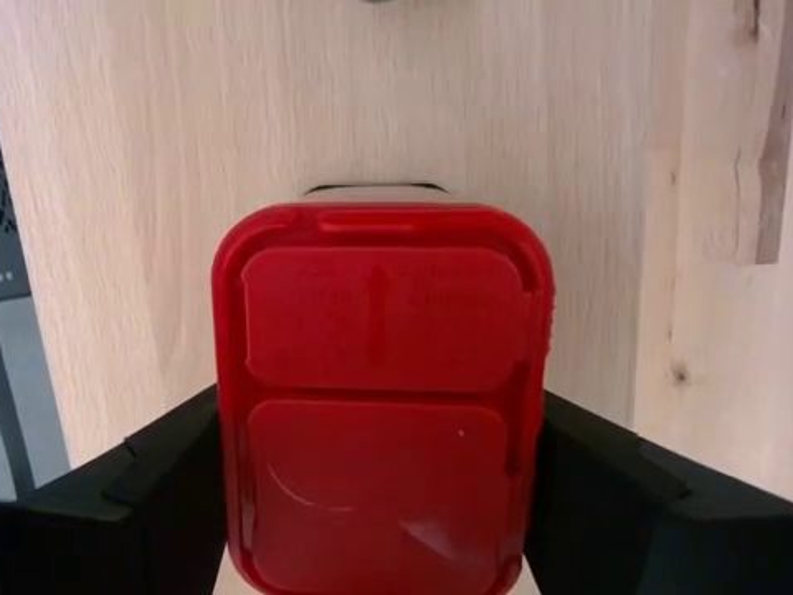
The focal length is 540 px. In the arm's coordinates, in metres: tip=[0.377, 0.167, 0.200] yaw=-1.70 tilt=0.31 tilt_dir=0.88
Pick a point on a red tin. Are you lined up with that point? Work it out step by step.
Red tin: pixel (384, 397)
Spot straight below the gripper: (372, 396)
Offset right in the picture ≈ 0.008 m
Offset up in the picture ≈ 0.011 m
Picture right, in the arm's axes = (cos(yaw), sin(yaw)) = (cos(-1.70), sin(-1.70)) = (-0.129, -0.992)
Picture up, in the arm's axes = (-sin(yaw), cos(yaw)) = (0.992, -0.129)
Move = offset right · picture right + offset up · picture up = 0.008 · (-0.129, -0.992) + 0.011 · (0.992, -0.129) = (0.010, -0.009) m
New position = tip + move = (0.377, 0.167) + (0.010, -0.009) = (0.387, 0.158) m
Distance to move = √(0.010² + (-0.009)²) = 0.013 m
Lined up (within 0.02 m)? 0.013 < 0.02, so yes
